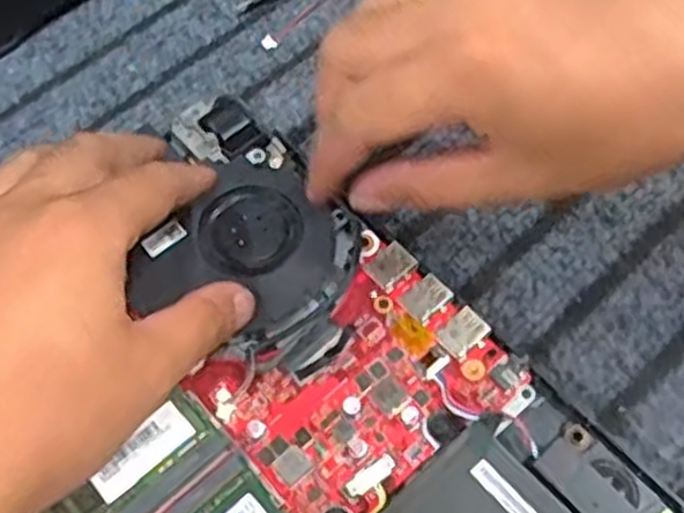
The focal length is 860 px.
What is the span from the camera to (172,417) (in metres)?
0.30

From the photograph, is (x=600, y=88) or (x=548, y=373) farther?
(x=548, y=373)

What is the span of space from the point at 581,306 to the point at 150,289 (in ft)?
0.55

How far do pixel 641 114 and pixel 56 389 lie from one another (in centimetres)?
17.9

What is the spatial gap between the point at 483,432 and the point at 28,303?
154 mm

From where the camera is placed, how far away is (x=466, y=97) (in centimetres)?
25.4

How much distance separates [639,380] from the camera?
0.33 meters

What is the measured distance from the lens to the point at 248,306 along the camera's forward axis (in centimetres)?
30.4

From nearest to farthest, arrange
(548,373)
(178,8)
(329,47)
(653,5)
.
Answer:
1. (653,5)
2. (329,47)
3. (548,373)
4. (178,8)

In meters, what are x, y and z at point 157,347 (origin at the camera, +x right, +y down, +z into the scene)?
(-0.053, 0.026, 0.251)

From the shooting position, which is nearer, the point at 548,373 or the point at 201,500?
the point at 201,500

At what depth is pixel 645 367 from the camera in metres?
0.33

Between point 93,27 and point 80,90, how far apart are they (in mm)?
40

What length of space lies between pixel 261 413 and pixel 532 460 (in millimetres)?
94

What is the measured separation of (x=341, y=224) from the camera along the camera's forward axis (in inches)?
13.43

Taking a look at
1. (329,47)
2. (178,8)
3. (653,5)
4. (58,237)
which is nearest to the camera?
(58,237)

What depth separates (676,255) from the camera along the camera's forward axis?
13.76 inches

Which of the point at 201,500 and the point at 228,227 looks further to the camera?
the point at 228,227

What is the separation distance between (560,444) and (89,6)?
308 millimetres

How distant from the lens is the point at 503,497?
28.3cm

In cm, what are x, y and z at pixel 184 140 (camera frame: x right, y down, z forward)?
(-6.7, -5.0, 36.8)

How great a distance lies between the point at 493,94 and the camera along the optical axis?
250 millimetres

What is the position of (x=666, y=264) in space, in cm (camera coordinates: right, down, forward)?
(13.1, 0.3, 34.8)
